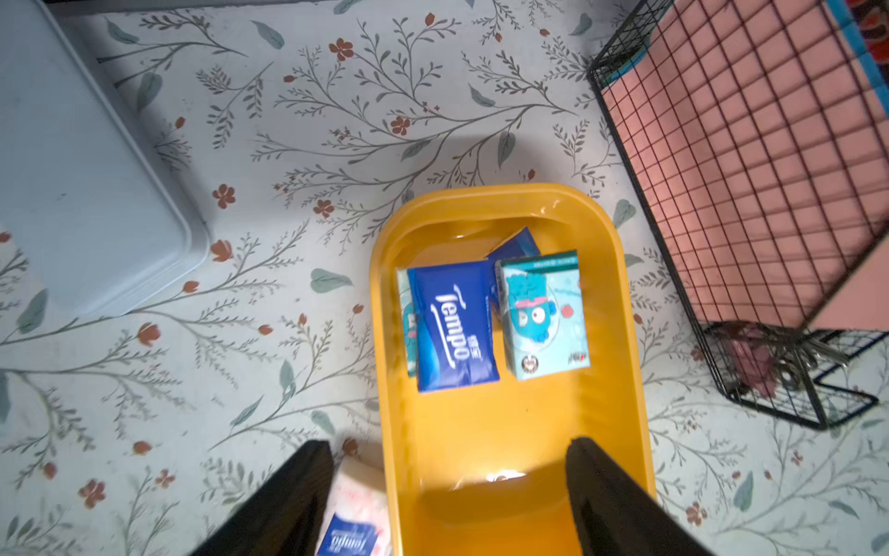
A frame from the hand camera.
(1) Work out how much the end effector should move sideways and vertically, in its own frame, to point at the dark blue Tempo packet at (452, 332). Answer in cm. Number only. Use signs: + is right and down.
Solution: 0.5, 2.3
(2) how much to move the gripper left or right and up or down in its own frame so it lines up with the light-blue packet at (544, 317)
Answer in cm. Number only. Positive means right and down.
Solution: 6.3, 2.1
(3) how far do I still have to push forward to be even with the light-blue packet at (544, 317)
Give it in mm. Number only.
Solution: 101
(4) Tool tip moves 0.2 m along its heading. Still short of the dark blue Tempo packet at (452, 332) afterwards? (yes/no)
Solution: No
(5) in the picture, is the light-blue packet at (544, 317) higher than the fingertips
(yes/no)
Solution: Yes
